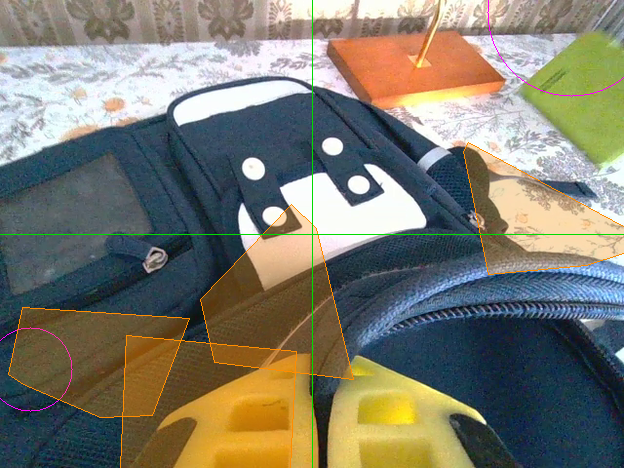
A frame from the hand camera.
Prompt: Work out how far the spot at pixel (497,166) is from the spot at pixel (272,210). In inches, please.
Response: about 12.4in

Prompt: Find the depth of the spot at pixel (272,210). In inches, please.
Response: about 8.7in

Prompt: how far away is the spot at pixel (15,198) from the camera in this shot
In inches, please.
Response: about 9.3in

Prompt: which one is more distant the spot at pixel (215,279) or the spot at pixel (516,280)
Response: the spot at pixel (215,279)

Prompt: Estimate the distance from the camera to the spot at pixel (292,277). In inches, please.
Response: about 7.3in

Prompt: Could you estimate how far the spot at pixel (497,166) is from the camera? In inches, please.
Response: about 16.8in

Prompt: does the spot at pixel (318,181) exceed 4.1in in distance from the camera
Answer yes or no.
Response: yes

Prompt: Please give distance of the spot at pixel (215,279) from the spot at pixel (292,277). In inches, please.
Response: about 2.1in

